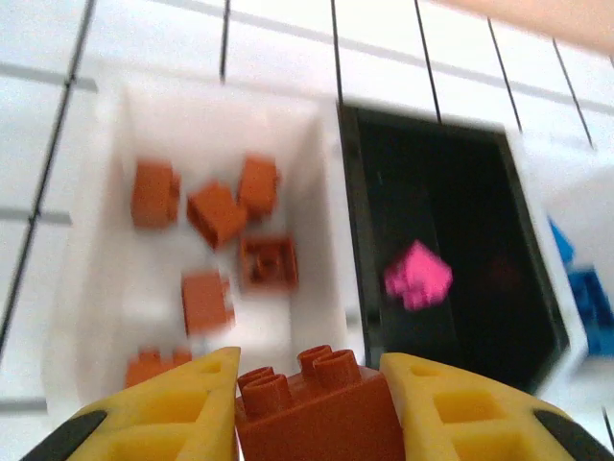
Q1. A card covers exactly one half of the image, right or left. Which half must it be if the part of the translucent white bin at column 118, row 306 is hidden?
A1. left

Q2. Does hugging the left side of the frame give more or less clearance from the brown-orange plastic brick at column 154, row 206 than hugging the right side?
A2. less

